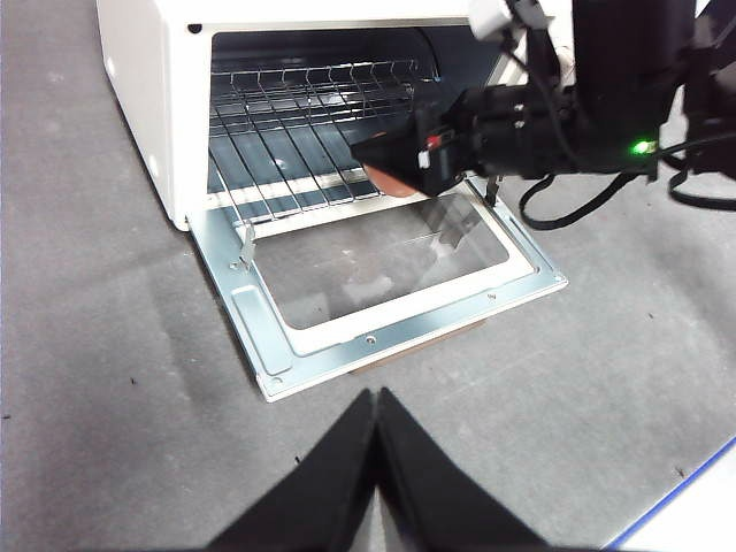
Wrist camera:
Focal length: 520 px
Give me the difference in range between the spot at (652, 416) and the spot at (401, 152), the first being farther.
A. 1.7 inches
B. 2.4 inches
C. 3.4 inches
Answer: B
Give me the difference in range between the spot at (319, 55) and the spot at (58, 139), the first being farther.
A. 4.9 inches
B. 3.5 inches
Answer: A
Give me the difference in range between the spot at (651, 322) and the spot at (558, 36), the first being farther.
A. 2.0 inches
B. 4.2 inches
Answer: B
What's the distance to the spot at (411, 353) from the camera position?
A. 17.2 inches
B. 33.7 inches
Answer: A
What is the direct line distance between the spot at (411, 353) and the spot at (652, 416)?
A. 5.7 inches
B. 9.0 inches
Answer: B
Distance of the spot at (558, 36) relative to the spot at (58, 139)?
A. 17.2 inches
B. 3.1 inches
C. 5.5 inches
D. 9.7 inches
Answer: A
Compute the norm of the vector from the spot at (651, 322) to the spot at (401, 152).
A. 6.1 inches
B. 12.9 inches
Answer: B
